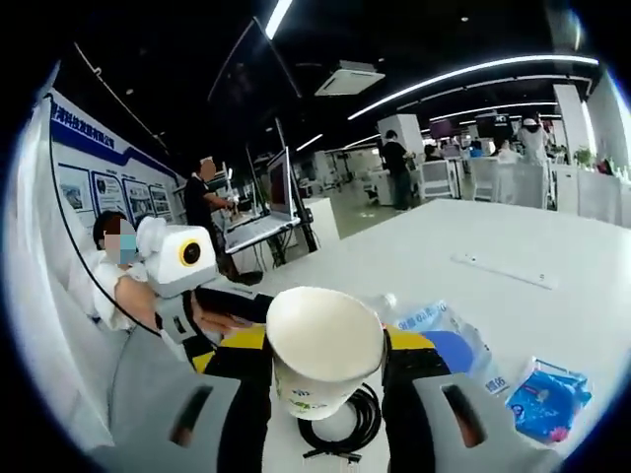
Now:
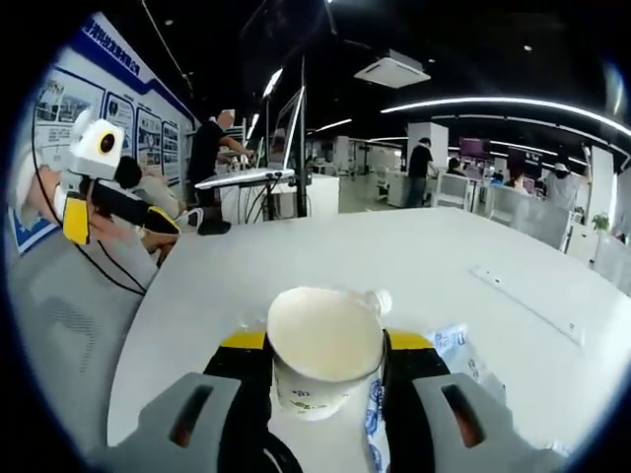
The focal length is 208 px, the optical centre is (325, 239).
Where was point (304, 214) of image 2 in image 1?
[314, 248]
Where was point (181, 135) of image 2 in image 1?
[169, 194]
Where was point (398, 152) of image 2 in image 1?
[376, 150]
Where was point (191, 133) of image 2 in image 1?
[177, 189]
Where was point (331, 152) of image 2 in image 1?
[313, 170]
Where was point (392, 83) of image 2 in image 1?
[352, 90]
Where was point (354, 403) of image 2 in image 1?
hidden
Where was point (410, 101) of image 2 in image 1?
[373, 100]
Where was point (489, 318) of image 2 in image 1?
[467, 289]
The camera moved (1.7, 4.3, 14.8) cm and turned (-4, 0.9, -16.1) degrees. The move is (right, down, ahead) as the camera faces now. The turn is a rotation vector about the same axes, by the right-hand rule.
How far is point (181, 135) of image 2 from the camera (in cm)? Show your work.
Match in image 1: (169, 194)
Lens distortion: too large to triangulate
Depth by eye ≈ 308.1 cm
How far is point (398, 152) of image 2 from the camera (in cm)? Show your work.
Match in image 1: (376, 150)
Lens distortion: too large to triangulate
Depth by eye ≈ 464.1 cm
